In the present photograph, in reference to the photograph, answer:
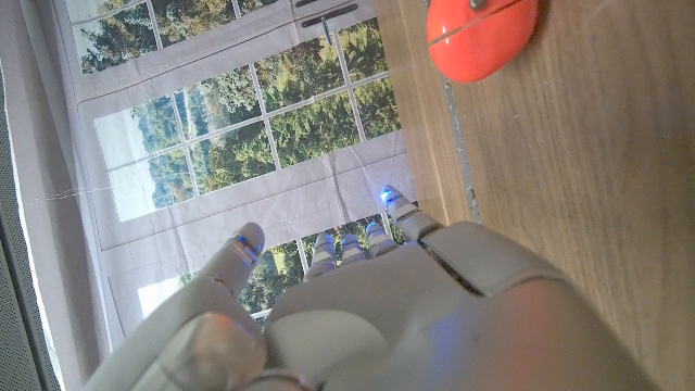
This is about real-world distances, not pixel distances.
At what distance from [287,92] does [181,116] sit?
9.80 inches

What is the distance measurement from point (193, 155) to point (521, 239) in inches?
24.11

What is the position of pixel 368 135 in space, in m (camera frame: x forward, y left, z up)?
(0.530, -0.058, 0.132)

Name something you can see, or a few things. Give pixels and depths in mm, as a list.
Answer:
- red ball (480, 38): 131 mm

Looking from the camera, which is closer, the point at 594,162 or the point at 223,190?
the point at 594,162

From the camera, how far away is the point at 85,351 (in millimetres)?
554

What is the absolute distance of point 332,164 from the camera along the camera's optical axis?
21.02 inches

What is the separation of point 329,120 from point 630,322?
0.497 metres

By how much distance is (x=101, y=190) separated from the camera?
1.858 feet

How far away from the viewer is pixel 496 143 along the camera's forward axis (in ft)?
0.653

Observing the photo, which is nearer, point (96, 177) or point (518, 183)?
point (518, 183)

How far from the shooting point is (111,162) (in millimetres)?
566

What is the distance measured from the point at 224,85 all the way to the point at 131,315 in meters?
0.529

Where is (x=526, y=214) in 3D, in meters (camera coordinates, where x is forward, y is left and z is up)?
(0.182, -0.138, -0.009)

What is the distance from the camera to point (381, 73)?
52.5cm

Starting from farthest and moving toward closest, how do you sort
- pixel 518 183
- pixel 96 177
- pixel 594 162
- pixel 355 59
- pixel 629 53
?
pixel 96 177
pixel 355 59
pixel 518 183
pixel 594 162
pixel 629 53

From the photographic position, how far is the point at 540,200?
0.164 metres

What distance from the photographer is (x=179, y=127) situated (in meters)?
0.556
